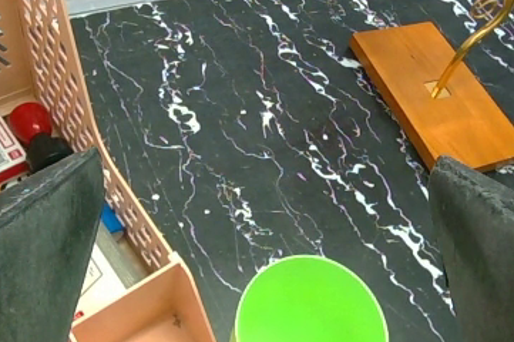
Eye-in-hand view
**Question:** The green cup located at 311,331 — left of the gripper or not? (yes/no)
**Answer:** No.

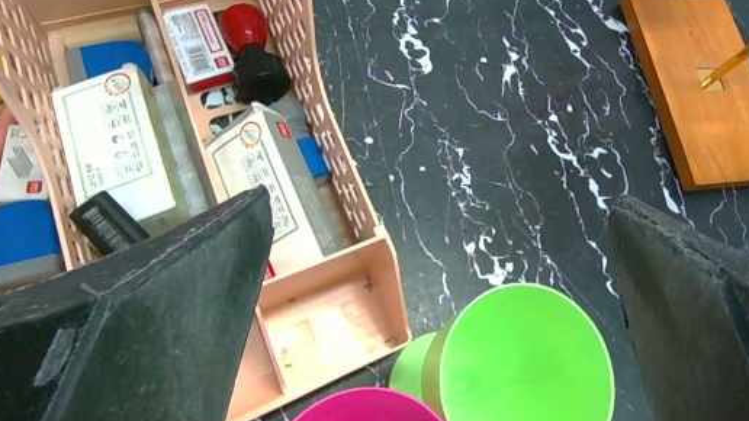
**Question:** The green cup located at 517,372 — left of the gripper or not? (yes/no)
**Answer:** No.

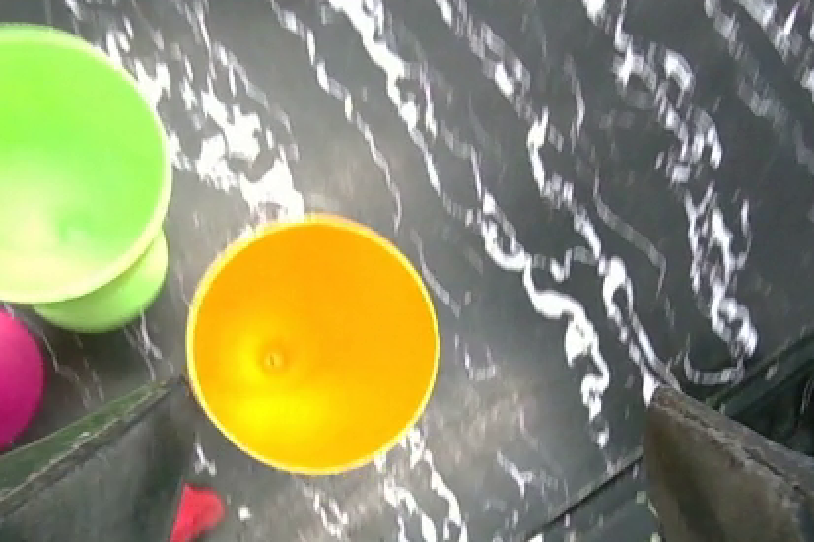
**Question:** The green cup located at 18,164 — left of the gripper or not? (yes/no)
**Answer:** Yes.

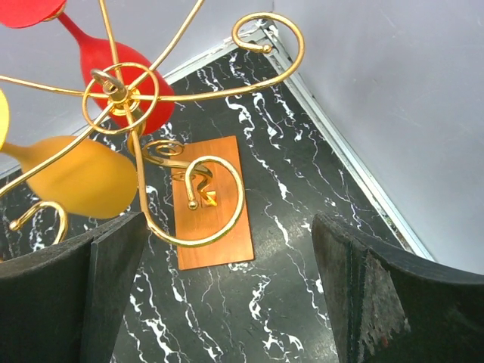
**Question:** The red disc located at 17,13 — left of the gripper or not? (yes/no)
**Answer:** Yes.

